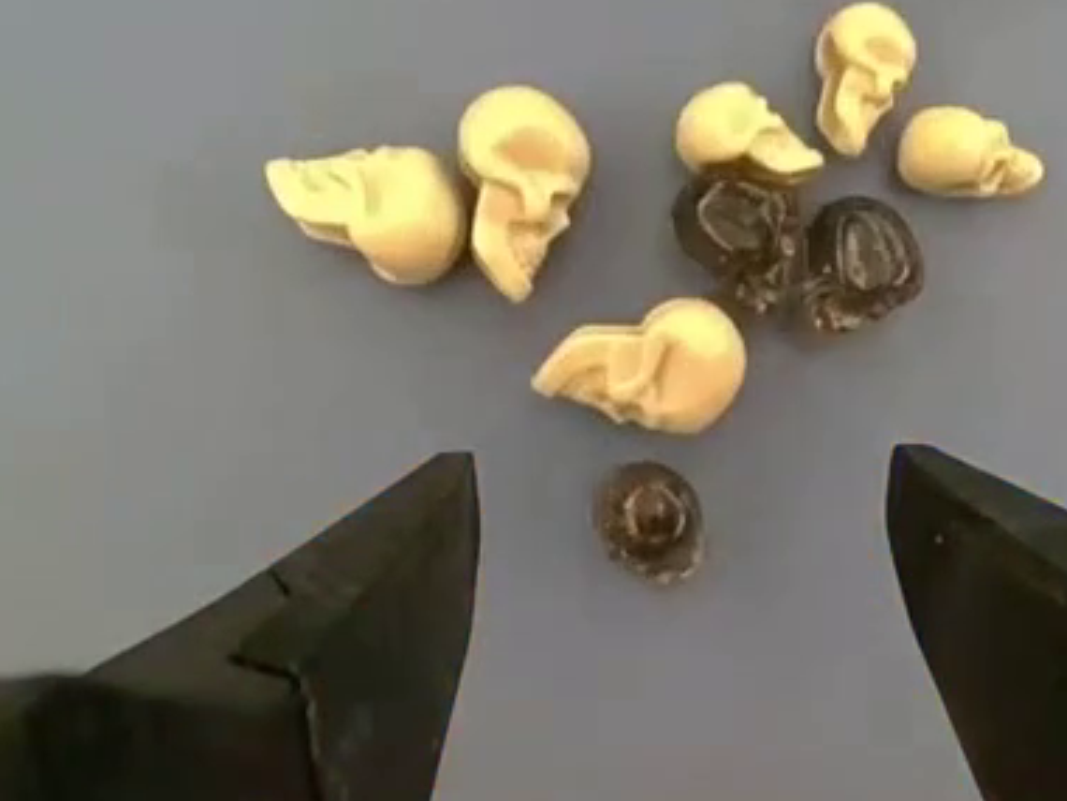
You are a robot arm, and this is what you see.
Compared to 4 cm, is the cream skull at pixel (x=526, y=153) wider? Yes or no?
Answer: no
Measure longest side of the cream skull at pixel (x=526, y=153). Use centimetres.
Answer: 2.9
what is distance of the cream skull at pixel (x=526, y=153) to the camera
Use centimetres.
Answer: 14.6
